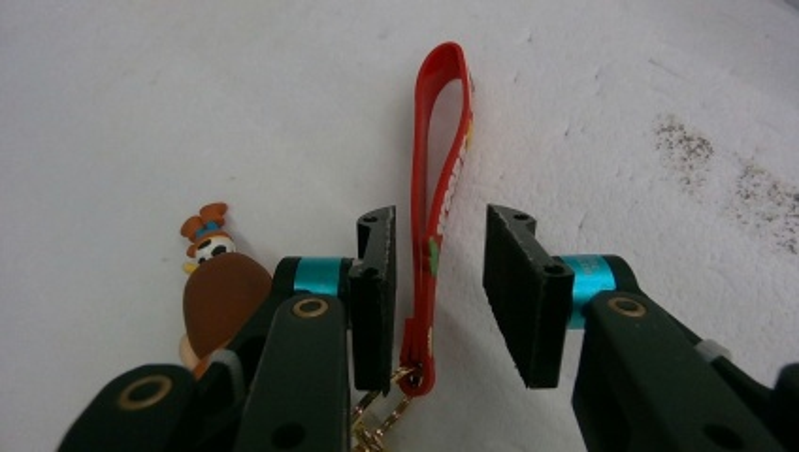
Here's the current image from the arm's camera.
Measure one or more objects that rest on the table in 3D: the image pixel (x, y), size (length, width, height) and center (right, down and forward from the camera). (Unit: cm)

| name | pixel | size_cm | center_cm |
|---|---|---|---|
| red strap keychain | [445, 63] | [10.8, 1.9, 2.1] | [1.2, -0.8, 12.3] |

